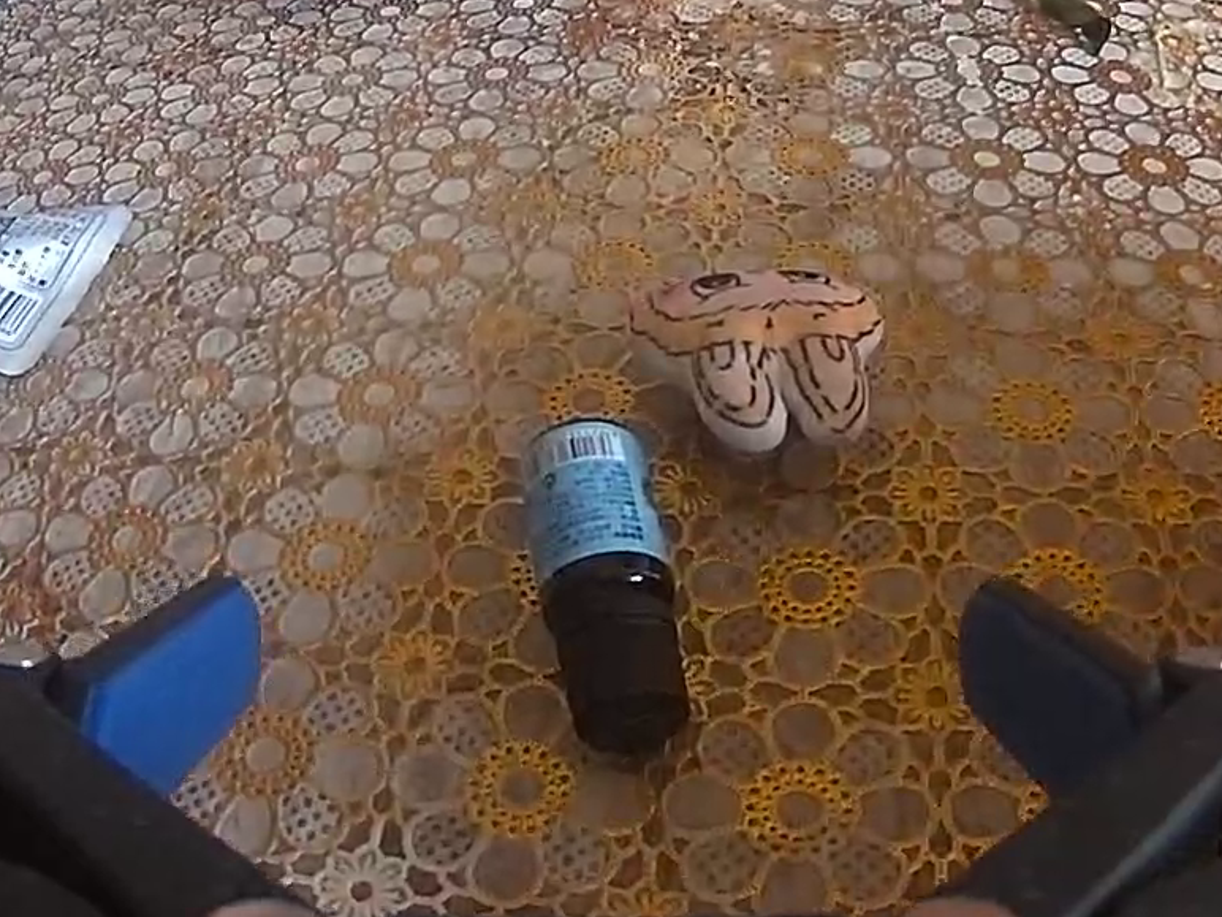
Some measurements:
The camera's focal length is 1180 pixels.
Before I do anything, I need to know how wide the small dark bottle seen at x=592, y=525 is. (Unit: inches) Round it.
1
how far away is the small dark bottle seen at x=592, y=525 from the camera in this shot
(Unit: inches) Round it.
8
